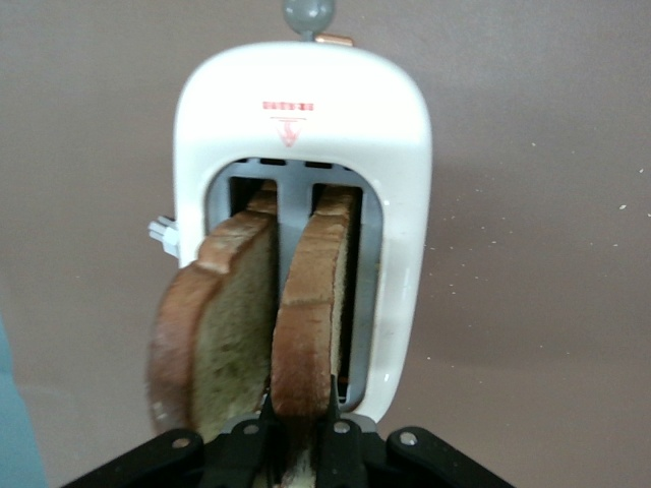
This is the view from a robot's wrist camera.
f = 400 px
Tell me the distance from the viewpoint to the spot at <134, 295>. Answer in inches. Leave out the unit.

16.4

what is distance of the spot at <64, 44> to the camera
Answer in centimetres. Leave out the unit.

33.6

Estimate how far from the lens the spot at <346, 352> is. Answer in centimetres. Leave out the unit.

22.0

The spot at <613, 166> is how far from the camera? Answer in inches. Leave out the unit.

12.2

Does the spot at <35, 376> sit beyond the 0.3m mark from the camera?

yep

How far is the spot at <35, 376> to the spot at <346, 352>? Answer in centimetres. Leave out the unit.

46.5

